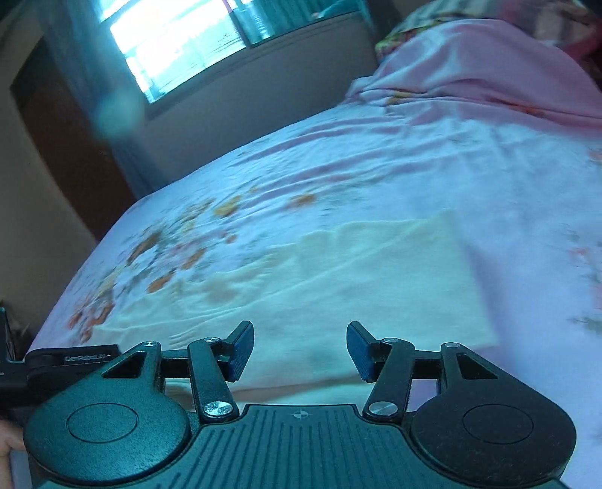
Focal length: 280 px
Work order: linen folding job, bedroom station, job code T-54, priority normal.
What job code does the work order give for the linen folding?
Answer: The job code is T-54.
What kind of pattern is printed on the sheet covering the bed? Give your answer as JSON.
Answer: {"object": "bed sheet", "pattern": "floral"}
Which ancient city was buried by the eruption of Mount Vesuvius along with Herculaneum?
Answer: Pompeii
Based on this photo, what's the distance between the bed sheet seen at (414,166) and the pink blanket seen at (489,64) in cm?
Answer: Just about 31.1 cm.
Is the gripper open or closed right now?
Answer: It is open.
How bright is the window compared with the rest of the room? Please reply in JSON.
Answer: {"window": "very bright, overexposed", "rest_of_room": "dimmer"}
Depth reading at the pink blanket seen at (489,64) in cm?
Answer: The camera is 34.6 cm from the pink blanket seen at (489,64).
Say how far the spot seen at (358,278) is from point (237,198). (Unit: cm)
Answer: Around 39.0 cm.
